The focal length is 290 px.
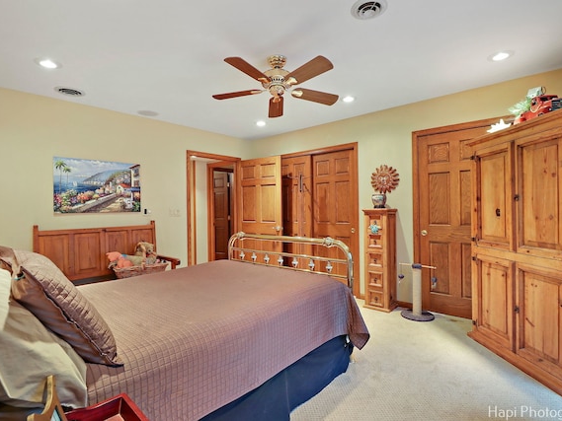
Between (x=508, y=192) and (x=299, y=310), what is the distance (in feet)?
6.42

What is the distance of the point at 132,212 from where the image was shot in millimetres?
3906

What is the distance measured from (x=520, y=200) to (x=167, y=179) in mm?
4085

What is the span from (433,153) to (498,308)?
186cm

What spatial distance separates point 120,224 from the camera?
12.5 ft

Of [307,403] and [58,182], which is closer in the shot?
[307,403]

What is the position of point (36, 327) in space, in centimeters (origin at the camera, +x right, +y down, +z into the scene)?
(-83, 40, 101)

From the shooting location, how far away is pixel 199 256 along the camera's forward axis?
20.0ft

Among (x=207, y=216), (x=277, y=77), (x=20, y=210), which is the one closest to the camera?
(x=277, y=77)

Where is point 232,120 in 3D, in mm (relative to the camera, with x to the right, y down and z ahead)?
(-694, -1295, 4199)

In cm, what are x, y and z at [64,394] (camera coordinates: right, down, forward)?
(-70, 60, 96)

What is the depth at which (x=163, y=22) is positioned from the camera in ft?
6.55

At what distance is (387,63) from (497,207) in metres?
1.58

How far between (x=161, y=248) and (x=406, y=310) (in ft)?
11.2

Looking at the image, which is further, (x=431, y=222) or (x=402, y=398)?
(x=431, y=222)

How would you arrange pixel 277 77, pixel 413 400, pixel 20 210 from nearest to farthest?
pixel 413 400, pixel 277 77, pixel 20 210

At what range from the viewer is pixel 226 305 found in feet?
5.61

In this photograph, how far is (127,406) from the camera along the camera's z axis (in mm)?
964

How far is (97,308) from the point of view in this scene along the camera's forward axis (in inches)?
68.3

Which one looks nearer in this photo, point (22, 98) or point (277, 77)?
point (277, 77)

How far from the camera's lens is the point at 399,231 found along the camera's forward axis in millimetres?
3715

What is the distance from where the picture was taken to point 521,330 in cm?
221

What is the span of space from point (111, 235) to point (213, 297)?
2.44 metres
